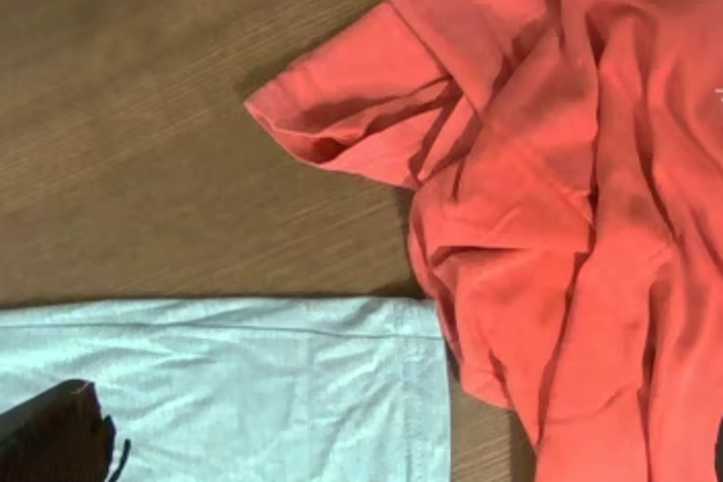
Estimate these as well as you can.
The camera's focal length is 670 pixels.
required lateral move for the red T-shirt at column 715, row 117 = right
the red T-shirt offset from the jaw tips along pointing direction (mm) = 218
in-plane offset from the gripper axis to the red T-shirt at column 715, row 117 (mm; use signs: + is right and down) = [139, 32]
